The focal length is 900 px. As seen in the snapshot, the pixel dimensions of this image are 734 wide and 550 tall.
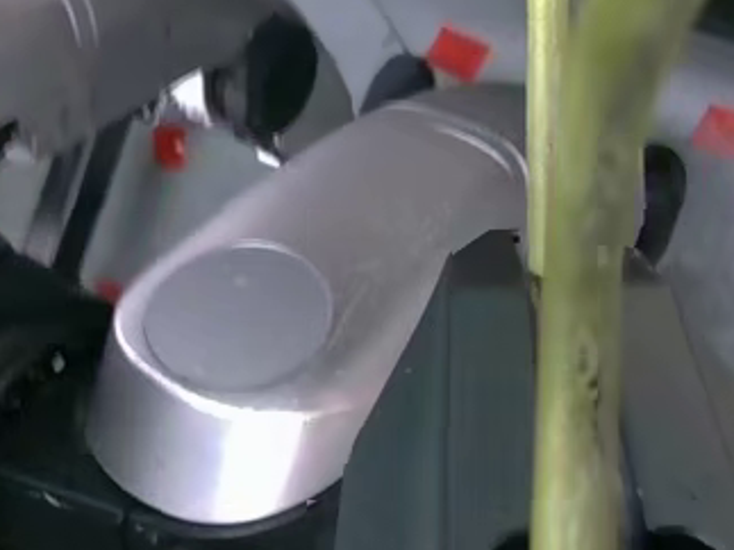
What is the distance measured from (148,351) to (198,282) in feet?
0.08

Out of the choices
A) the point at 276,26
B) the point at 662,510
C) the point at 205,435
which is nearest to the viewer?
the point at 662,510

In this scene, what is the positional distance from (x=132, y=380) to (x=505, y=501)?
193 mm

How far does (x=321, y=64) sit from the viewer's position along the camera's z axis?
1.957ft

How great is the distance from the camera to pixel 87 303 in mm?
270

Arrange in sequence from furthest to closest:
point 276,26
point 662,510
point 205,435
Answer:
point 276,26, point 205,435, point 662,510

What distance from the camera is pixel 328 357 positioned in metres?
0.24

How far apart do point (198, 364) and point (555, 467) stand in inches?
7.34

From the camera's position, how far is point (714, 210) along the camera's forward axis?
0.74 meters

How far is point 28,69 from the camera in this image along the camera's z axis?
389 mm

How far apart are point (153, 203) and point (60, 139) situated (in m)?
0.54

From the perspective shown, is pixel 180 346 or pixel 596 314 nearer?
pixel 596 314

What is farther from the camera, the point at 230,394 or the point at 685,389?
the point at 230,394

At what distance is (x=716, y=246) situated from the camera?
2.447 feet

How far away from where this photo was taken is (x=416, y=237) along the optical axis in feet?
0.90

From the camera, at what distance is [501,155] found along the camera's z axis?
1.061 feet

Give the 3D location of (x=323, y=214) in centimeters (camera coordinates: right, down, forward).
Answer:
(-1.3, -1.9, 27.3)

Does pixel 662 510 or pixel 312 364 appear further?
pixel 312 364

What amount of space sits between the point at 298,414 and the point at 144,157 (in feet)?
2.50

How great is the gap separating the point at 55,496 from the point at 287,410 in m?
0.06

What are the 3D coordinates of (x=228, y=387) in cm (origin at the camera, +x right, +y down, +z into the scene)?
(-3.5, 2.8, 23.7)

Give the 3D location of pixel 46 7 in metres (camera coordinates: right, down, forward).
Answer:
(-0.142, -0.119, 0.400)

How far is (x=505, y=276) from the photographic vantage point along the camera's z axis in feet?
0.27
